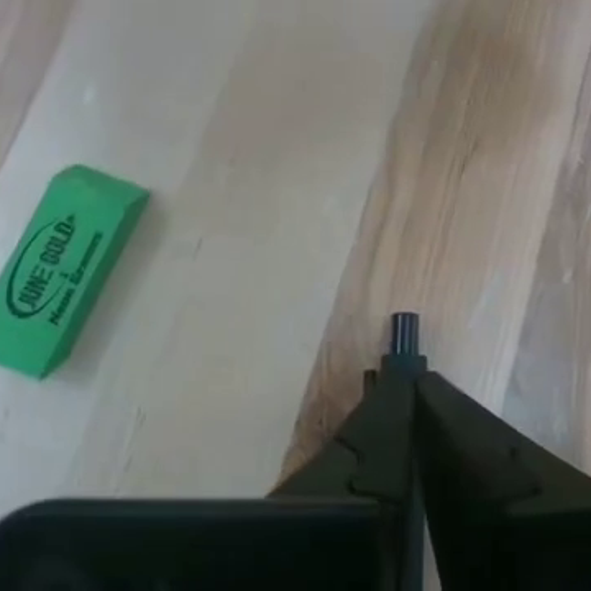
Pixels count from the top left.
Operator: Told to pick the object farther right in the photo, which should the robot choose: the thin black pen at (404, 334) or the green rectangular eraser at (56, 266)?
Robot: the thin black pen
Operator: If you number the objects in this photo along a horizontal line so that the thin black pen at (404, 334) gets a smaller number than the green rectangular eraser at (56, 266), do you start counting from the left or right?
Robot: right
